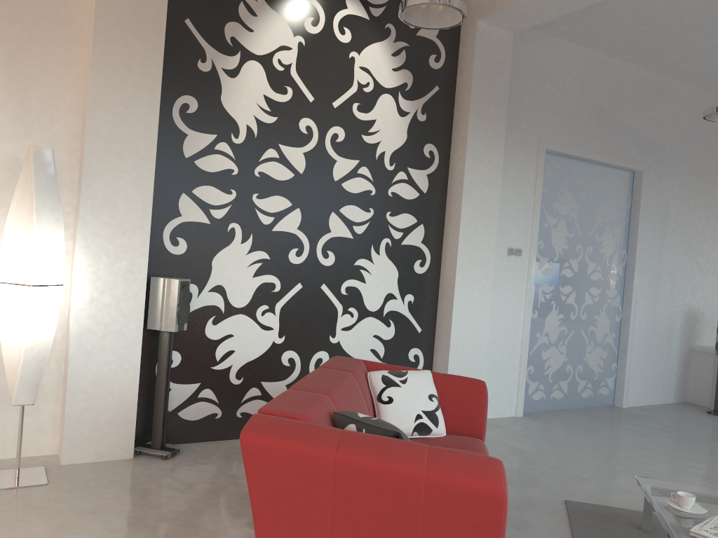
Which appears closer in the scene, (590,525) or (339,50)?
(590,525)

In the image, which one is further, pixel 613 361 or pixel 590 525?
pixel 613 361

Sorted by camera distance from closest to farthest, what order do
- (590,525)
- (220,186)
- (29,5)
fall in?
1. (590,525)
2. (29,5)
3. (220,186)

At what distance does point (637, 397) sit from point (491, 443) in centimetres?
269

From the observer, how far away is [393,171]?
4882 mm

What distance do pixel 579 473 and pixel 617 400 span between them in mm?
2624

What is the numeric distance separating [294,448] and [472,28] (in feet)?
13.2

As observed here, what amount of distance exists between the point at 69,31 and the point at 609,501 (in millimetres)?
4255

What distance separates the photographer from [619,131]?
6.23 metres

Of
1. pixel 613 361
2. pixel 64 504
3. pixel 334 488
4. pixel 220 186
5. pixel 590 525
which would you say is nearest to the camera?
pixel 334 488

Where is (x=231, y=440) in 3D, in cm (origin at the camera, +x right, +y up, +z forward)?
(-88, -119, 431)

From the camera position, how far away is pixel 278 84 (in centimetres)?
435

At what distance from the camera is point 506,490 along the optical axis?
203cm

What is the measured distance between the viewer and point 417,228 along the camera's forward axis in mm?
5029

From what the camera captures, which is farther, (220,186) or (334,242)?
(334,242)

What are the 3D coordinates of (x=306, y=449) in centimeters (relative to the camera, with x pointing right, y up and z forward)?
(-18, -61, 211)

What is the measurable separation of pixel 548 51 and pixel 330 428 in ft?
15.3

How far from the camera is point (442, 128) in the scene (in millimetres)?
5100

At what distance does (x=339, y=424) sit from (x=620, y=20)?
447 centimetres

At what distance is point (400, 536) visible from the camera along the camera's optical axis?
2.09 meters

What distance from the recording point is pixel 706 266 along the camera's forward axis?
713 cm

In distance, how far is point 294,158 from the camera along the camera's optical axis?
4.45 metres

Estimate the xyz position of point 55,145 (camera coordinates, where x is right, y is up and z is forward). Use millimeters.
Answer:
(-1790, 729, 3662)
